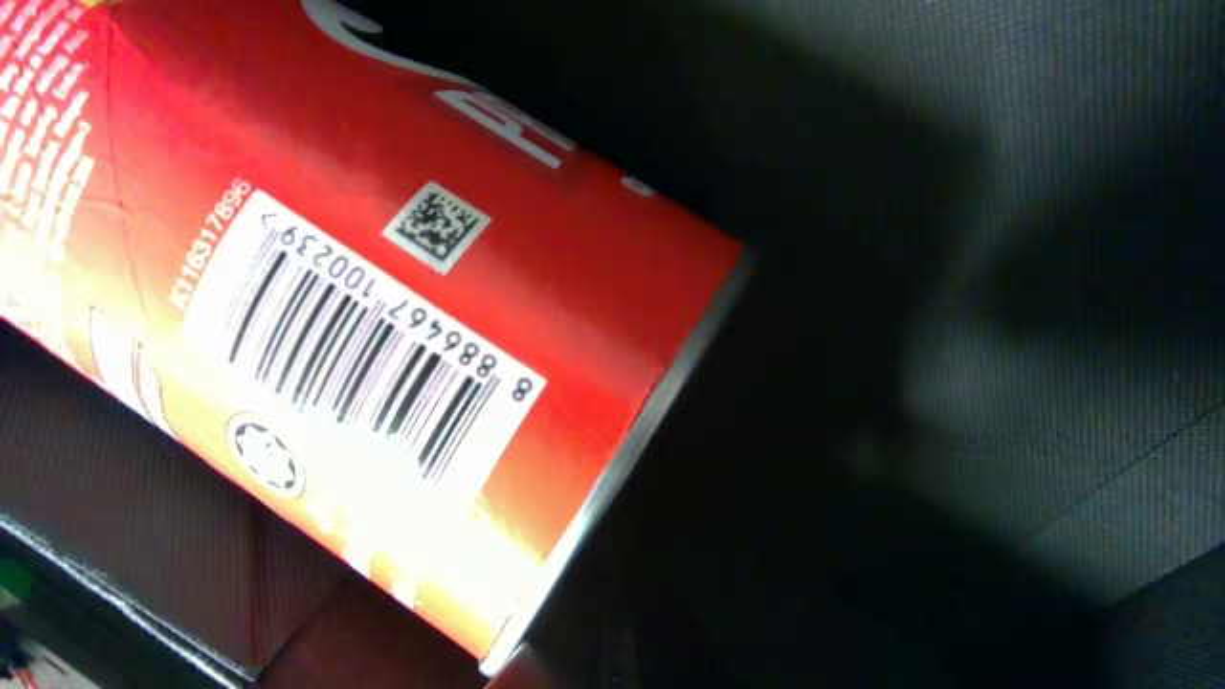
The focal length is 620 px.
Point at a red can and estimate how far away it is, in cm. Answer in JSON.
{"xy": [379, 293], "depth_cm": 6.3}
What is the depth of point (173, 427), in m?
0.08
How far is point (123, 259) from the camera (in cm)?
6.8
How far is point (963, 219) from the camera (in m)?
0.09
